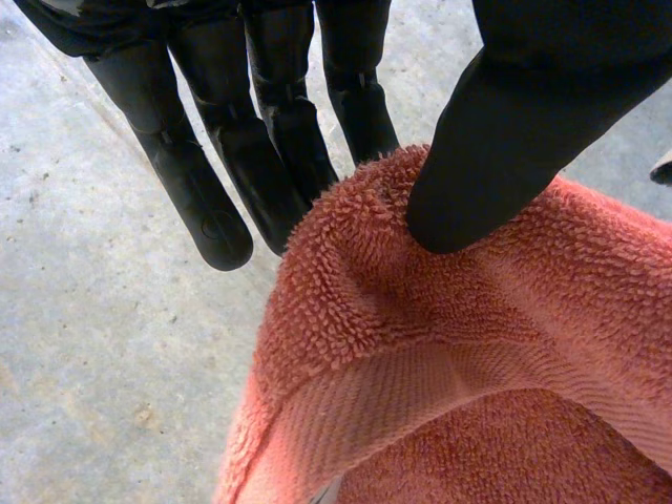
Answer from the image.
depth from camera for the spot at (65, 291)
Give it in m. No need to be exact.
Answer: 0.60 metres.
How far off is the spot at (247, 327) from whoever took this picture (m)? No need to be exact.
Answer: 0.64 metres.
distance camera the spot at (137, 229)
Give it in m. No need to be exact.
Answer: 0.64 metres.
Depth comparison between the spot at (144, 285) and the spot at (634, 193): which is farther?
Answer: The spot at (634, 193).
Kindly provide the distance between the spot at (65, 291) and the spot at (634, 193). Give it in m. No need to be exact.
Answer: 1.11 metres.
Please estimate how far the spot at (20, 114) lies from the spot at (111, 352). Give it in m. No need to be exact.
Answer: 0.40 metres.
